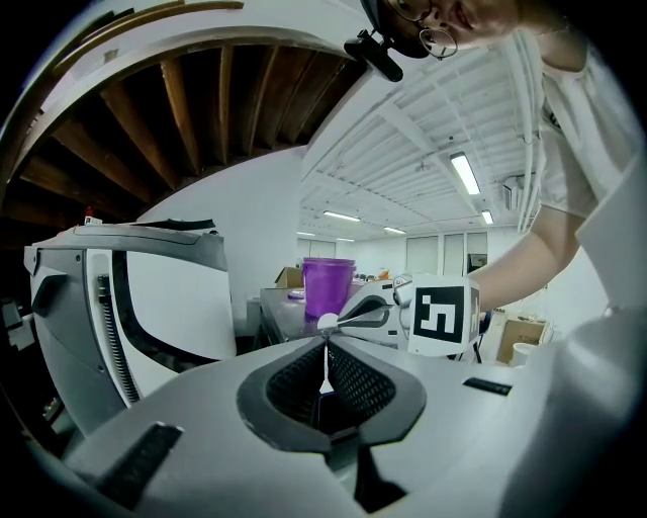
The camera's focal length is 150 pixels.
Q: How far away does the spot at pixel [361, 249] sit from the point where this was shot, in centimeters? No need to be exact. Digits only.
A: 644
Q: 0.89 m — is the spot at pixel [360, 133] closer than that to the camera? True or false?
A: false
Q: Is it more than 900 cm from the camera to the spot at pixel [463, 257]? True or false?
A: false
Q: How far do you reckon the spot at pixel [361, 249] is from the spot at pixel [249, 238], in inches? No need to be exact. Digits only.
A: 215
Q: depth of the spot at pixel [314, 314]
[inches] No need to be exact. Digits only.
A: 16
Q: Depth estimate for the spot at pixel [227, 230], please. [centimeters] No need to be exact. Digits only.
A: 141
